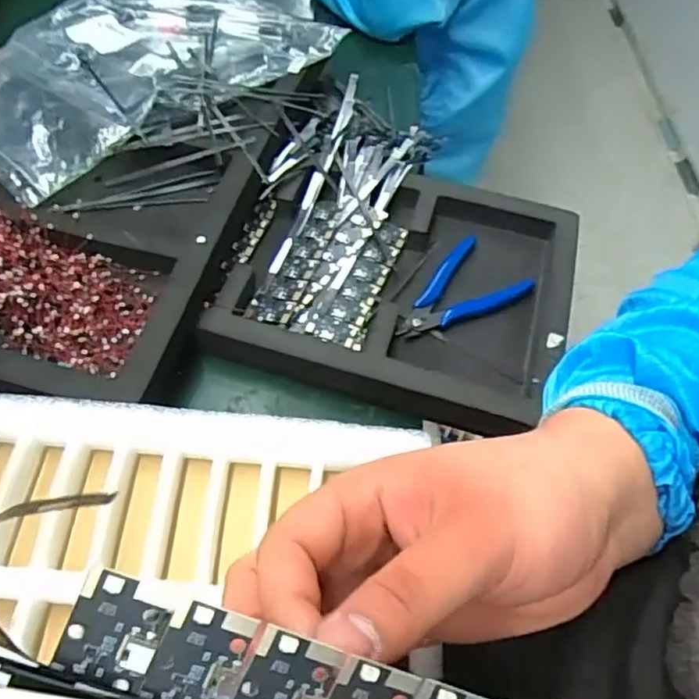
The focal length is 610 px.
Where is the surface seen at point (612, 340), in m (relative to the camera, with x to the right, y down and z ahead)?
(0.116, -0.004, 0.277)

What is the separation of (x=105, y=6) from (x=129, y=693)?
2.047 feet

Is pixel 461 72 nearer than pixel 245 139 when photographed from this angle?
No

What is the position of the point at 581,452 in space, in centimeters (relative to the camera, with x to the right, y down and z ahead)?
(8.4, 3.8, 22.7)

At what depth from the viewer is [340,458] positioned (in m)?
0.319

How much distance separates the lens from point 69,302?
0.402m

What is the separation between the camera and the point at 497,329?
1.552 ft

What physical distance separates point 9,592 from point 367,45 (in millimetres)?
655

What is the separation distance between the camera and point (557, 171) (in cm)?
168.5

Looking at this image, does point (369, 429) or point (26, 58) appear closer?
point (369, 429)

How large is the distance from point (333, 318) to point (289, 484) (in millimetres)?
163

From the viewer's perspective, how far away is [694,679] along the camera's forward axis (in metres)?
0.210

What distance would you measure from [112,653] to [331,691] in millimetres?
55

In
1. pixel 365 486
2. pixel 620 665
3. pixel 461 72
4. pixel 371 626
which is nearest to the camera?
pixel 371 626

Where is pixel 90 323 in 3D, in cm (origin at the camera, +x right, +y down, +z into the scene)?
(-17.0, -1.7, 39.6)

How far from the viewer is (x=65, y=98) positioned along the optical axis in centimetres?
50.2

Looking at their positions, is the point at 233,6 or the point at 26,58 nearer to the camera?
the point at 26,58

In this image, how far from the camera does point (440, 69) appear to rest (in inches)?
35.88

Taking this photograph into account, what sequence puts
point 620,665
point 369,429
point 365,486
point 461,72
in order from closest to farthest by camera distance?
point 365,486 → point 620,665 → point 369,429 → point 461,72

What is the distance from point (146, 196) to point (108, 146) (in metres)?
0.049

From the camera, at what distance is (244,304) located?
1.530ft

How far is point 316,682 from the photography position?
15.3cm

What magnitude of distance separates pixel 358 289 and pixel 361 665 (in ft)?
1.138
